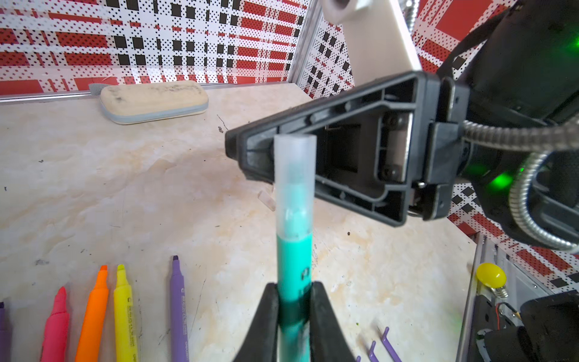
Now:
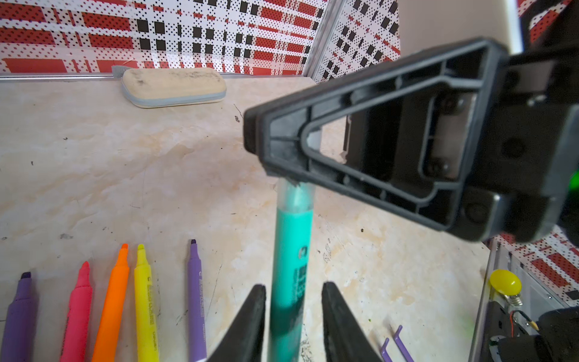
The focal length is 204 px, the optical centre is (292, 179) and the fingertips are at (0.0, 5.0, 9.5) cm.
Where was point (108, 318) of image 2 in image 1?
[86, 344]
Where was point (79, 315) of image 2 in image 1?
[55, 343]
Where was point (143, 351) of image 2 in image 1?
out of view
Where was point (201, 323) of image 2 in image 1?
[184, 341]
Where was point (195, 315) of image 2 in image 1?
[177, 334]
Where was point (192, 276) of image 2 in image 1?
[174, 294]
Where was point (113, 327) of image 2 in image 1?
[91, 352]
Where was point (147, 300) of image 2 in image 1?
[127, 322]
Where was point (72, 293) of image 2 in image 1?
[47, 320]
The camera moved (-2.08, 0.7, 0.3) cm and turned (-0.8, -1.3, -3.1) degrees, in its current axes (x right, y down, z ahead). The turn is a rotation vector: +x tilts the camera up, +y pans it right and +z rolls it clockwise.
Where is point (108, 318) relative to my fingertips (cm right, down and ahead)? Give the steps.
Same point in image 1: (86, 344)
Lens distortion: small
Without the rotation = (86, 344) rotated by (0.8, 1.3, 3.1) degrees = (89, 325)
Disparity in x = 89 - 108 = -19 px
Pixels from centre = 89 - 292 = -203 px
Depth = (focal length * move right - pixels from centre * move ahead) / disparity = (204 * (-2.08) - (-203) * 0.3) / (-19) = (-424.32 - (-60.9)) / (-19) = -363.42 / (-19) = 19.1 cm
Right of the camera: about -17.3 cm
Down from the camera: about 12.3 cm
Offset = (right, down, depth) - fingertips = (-17.3, 12.3, 19.1) - (0.0, 5.0, 9.5) = (-17.3, 7.3, 9.6) cm
Would the fingertips close on that exact spot? no
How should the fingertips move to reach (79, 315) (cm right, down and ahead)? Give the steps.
Same point in image 1: (55, 343)
Lens distortion: small
Without the rotation = (55, 343) rotated by (0.8, 1.3, 3.1) degrees = (60, 322)
Disparity in x = 60 - 79 = -19 px
Pixels from centre = 60 - 292 = -232 px
Depth = (focal length * move right - pixels from centre * move ahead) / disparity = (204 * (-2.08) - (-232) * 0.3) / (-19) = (-424.32 - (-69.6)) / (-19) = -354.72 / (-19) = 18.7 cm
Right of the camera: about -19.6 cm
Down from the camera: about 11.8 cm
Offset = (right, down, depth) - fingertips = (-19.6, 11.8, 18.7) - (0.0, 5.0, 9.5) = (-19.6, 6.8, 9.2) cm
Would the fingertips close on that exact spot? no
